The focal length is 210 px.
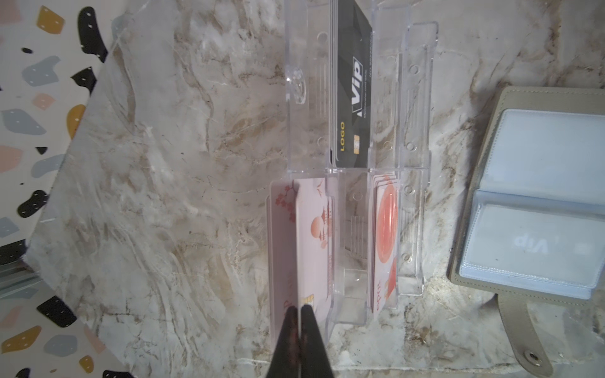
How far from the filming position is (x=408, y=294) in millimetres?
210

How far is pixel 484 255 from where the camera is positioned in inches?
7.55

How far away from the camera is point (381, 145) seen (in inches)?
7.91

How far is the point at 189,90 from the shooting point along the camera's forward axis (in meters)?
0.240

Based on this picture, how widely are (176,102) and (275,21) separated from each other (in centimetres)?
13.7

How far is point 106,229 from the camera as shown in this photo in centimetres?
29.2

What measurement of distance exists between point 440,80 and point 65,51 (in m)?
0.385

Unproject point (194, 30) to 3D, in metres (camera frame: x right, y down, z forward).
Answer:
(-0.113, -0.169, 0.230)

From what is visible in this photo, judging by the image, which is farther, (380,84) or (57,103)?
(57,103)

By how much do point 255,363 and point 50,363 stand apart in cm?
32.2

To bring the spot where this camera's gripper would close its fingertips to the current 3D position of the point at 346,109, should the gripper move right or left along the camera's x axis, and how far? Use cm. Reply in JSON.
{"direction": "right", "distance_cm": 2.7}

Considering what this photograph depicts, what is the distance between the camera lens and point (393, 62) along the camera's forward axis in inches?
7.51

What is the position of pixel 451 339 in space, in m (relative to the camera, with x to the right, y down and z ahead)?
(0.149, 0.131, 0.208)

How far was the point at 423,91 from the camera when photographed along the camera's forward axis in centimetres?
18.8

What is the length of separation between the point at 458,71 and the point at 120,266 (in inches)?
17.40

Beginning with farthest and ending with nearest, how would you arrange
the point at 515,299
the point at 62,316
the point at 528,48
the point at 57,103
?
the point at 62,316 > the point at 57,103 > the point at 515,299 > the point at 528,48

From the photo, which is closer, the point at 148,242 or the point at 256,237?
the point at 256,237

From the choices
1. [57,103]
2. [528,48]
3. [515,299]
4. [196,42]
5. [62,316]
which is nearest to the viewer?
[528,48]

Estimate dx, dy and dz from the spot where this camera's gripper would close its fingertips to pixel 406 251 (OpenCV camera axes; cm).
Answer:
(10.5, 0.0, 11.1)

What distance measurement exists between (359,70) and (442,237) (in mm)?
160

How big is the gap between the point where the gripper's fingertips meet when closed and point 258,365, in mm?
227

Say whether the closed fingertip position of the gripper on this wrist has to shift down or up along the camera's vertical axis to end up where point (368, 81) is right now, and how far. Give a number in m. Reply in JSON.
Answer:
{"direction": "up", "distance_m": 0.124}

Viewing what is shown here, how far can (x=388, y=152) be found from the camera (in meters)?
0.200

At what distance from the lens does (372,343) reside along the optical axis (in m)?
0.226

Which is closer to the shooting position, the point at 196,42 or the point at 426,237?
the point at 426,237

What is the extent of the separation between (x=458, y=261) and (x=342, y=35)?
0.204 m

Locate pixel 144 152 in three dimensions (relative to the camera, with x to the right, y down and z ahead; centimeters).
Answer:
(-19.2, -5.1, 26.3)
